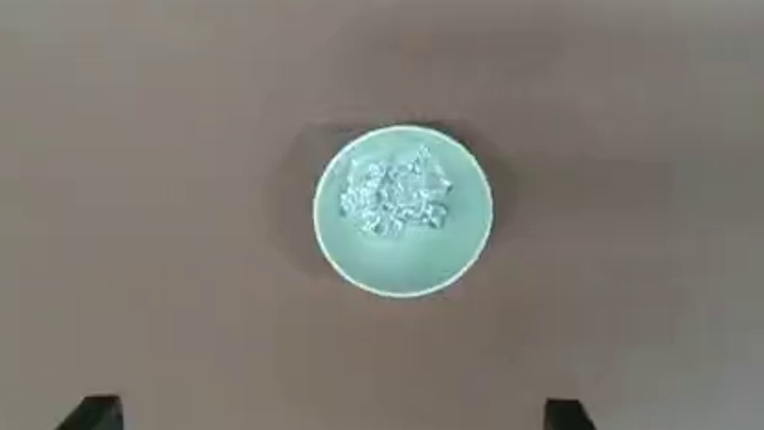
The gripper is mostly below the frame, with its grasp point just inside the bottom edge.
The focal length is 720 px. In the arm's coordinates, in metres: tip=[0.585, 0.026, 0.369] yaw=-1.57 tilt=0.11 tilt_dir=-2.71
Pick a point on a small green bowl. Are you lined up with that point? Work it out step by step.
Small green bowl: pixel (415, 265)
Spot straight below the gripper: (348, 132)
Gap right in the image ≈ 0.047 m
Gap up in the image ≈ -0.090 m
Image right, in the arm's axes = (cos(yaw), sin(yaw)) = (cos(-1.57), sin(-1.57)) = (0.001, -1.000)
Image up, in the arm's axes = (-sin(yaw), cos(yaw)) = (1.000, 0.001)
Move = gap right × image right + gap up × image up = 0.047 × (0.001, -1.000) + (-0.090) × (1.000, 0.001) = (-0.090, -0.047) m
New position = tip + move = (0.585, 0.026) + (-0.090, -0.047) = (0.495, -0.021) m
Distance to move = √((-0.090)² + (-0.047)²) = 0.102 m
Lined up (within 0.02 m)? 0.102 ≥ 0.02, so no
